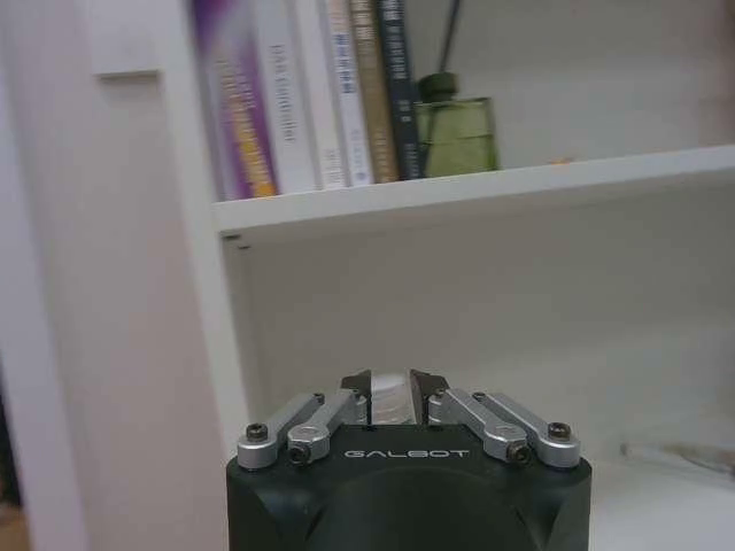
Of point (x=442, y=356) and point (x=219, y=184), the lower depth value goes to point (x=219, y=184).
distance from point (x=209, y=200) to point (x=337, y=109) is roughly 130 mm
The depth at point (x=209, y=200) is 280 mm.
Between point (x=337, y=109) and point (x=38, y=134), the more distant from the lens is point (x=38, y=134).
The distance between the lens and point (x=521, y=74) is 584 mm.
The z-distance from the camera to point (x=379, y=99) is 354 mm.
Going straight from point (x=379, y=99) to point (x=521, y=74) covers 324 mm.
